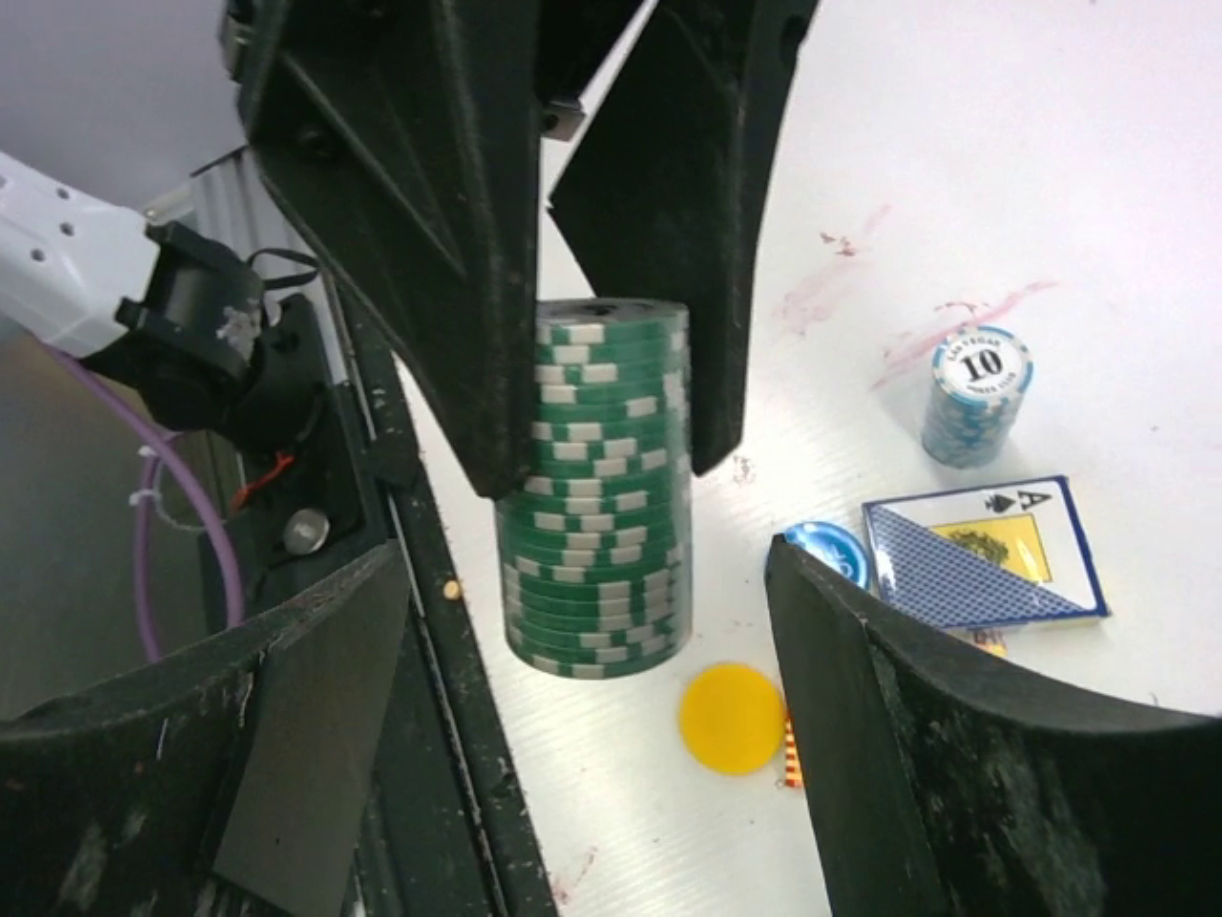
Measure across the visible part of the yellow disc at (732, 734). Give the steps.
Real size ≈ 5.0 cm
Edge pixels: (732, 663), (732, 774)
Apparent size = 774 − 663 = 111 px
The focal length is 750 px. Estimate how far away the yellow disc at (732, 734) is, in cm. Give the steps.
Distance = focal length × real size ÷ apparent size = 750 × 5.0 ÷ 111 = 33.8 cm
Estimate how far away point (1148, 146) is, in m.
0.418
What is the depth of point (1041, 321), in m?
0.394
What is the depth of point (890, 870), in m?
0.085
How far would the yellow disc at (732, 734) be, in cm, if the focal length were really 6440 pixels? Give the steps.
Distance = focal length × real size ÷ apparent size = 6440 × 5.0 ÷ 111 = 290.1 cm
